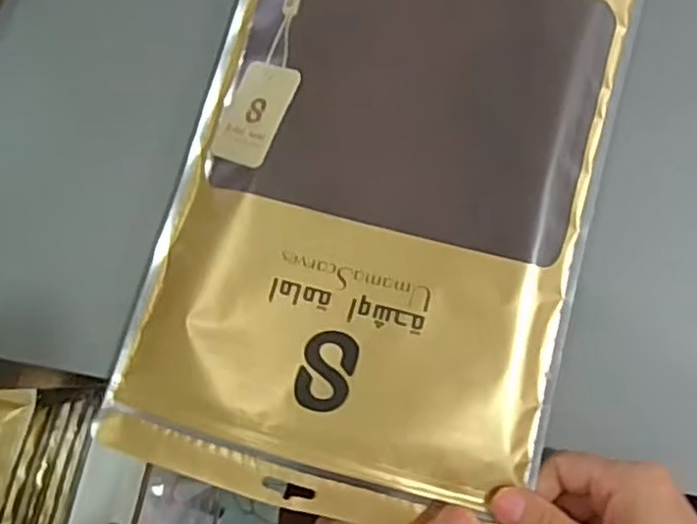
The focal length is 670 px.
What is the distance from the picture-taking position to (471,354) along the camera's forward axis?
365mm

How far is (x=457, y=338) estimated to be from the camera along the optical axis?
0.366 metres

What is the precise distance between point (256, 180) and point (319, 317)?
91 mm

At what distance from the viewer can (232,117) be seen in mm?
413

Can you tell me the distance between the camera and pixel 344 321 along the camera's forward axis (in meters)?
0.370

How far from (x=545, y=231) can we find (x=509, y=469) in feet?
0.429

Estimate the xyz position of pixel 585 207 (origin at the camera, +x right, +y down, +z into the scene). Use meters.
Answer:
(0.136, -0.031, 0.376)

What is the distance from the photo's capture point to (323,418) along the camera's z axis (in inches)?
14.21

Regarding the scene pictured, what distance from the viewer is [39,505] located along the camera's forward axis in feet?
2.383

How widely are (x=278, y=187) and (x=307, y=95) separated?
0.190 feet

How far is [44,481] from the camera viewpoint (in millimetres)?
726

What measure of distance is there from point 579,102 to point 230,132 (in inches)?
8.18

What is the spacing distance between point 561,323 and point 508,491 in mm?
93

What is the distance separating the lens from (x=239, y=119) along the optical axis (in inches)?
16.15

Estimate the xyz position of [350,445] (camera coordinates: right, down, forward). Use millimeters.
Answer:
(2, 96, 358)

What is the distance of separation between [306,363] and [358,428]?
44 millimetres

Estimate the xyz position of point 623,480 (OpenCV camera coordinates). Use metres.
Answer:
(0.134, 0.106, 0.322)

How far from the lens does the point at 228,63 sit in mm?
425
